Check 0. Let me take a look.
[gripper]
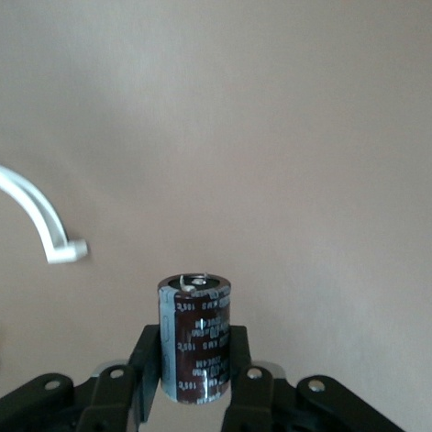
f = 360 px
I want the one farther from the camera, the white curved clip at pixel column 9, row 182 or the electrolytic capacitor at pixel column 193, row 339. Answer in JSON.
{"answer": "white curved clip"}
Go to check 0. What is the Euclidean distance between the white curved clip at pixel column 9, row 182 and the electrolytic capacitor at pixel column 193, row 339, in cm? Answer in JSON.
{"answer_cm": 23.4}
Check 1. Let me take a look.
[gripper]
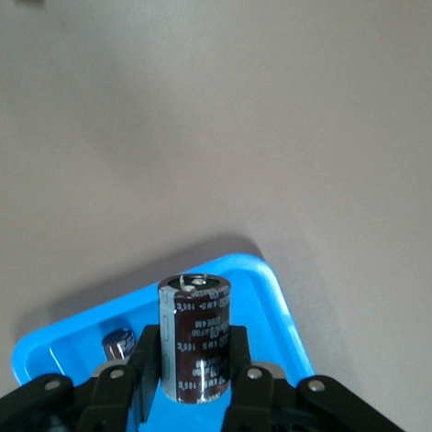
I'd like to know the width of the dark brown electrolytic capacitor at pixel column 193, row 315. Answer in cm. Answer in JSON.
{"answer_cm": 2.7}
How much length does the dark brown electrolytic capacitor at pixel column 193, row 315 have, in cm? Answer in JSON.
{"answer_cm": 5.1}
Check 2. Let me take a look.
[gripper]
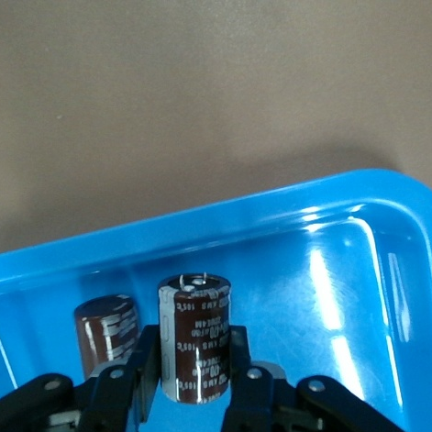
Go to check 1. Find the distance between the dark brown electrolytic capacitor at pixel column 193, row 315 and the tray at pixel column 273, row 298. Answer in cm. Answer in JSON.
{"answer_cm": 19.5}
